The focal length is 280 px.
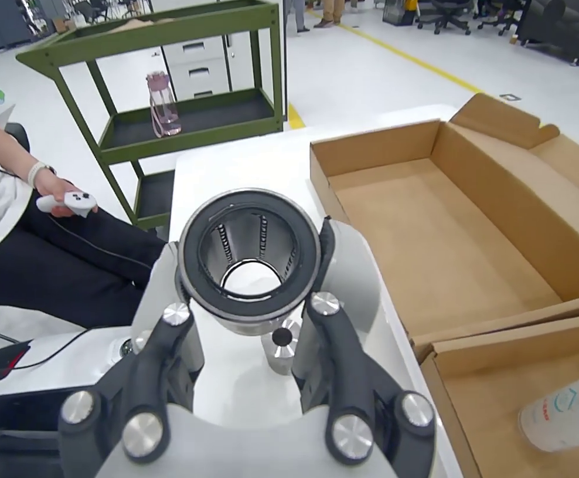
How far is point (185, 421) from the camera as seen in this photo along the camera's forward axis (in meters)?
0.058

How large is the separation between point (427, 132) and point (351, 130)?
0.159 m

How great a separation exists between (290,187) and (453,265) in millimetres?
260

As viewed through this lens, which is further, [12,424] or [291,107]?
[291,107]

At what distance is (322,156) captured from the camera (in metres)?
0.448

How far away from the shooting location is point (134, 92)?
2525 mm

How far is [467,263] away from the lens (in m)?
0.344

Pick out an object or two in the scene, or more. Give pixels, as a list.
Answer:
- green shelf cart (177, 90)

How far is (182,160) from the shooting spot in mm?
563

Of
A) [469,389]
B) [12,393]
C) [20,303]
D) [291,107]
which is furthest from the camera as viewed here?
[291,107]

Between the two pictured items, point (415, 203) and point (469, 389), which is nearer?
point (469, 389)

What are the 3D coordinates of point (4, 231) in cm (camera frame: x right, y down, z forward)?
(-59.7, -1.5, 51.1)

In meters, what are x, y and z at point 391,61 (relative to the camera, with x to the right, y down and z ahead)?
(0.946, -1.657, 2.683)

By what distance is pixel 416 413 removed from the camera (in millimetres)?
68

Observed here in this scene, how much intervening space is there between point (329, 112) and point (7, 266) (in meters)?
1.988

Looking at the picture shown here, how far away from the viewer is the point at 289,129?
6.257 ft

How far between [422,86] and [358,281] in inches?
104.66

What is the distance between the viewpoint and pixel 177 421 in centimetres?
5.8
